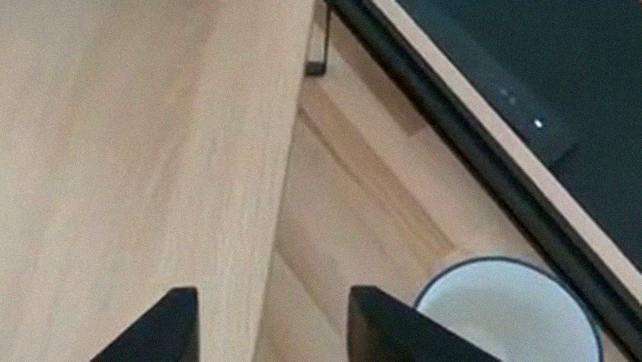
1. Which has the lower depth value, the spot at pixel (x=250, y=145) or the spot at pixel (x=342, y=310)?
spot at pixel (x=250, y=145)
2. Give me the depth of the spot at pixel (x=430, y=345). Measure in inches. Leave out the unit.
3.4
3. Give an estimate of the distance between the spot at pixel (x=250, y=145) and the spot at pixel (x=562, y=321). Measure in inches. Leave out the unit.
6.5
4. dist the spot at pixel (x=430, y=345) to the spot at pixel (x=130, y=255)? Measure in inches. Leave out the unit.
9.6
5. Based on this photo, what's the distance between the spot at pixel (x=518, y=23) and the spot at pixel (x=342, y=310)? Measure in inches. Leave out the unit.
49.6
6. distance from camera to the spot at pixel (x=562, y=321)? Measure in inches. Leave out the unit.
13.7
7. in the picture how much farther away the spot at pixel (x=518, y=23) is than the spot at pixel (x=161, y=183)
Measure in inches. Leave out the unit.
49.4
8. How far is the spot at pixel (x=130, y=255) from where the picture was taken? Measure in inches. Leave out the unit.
12.2
